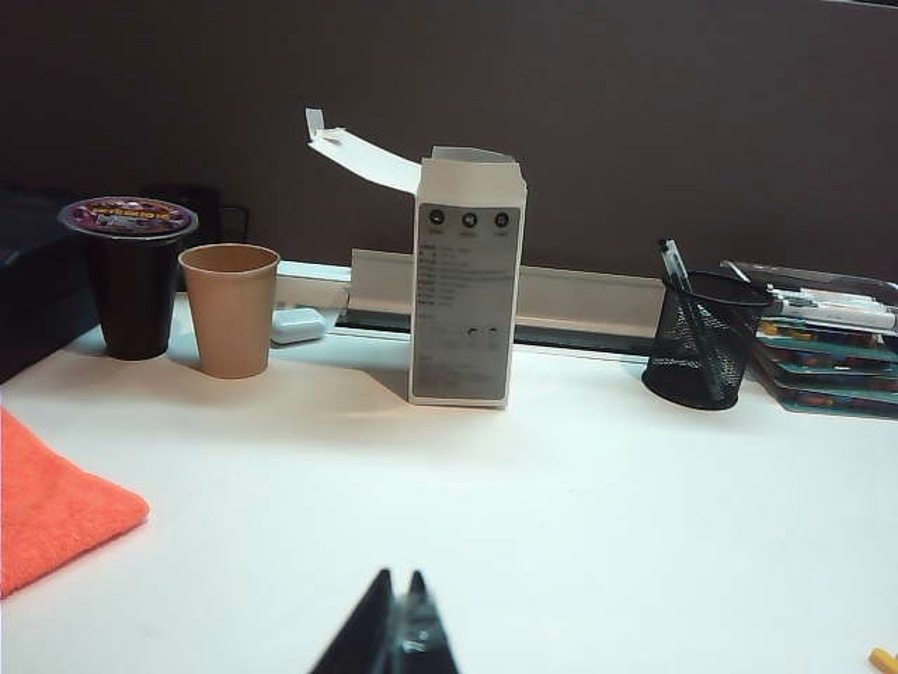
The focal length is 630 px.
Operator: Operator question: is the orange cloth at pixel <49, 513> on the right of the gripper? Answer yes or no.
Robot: No.
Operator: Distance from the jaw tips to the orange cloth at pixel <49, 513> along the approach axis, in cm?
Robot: 18.7 centimeters.
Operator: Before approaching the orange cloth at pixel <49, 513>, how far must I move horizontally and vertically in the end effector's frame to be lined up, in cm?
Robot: Left: 21.2 centimeters / down: 16.8 centimeters.
